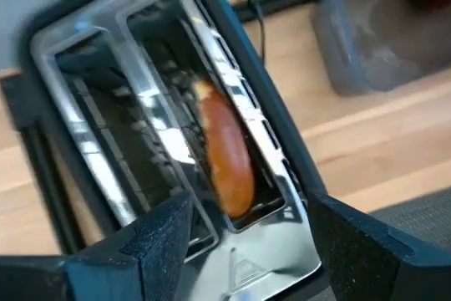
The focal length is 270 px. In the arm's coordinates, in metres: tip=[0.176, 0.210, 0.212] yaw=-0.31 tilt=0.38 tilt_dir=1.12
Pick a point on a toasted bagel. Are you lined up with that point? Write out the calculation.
Toasted bagel: pixel (225, 163)
Where the gripper would land: (238, 190)
Error right in the picture: about -0.007 m
Error up in the picture: about 0.016 m
Picture right, in the arm's axes = (cos(yaw), sin(yaw)) = (cos(-0.31), sin(-0.31)) = (0.952, -0.305)
Picture up, in the arm's axes = (-sin(yaw), cos(yaw)) = (0.305, 0.952)
Move = error right * picture right + error up * picture up = -0.007 * (0.952, -0.305) + 0.016 * (0.305, 0.952) = (-0.002, 0.017) m
Goal = tip + move = (0.176, 0.210) + (-0.002, 0.017) = (0.174, 0.227) m
Distance to move = sqrt((-0.002)^2 + 0.017^2) = 0.017 m
Lined up (within 0.02 m)? 0.017 < 0.02, so yes
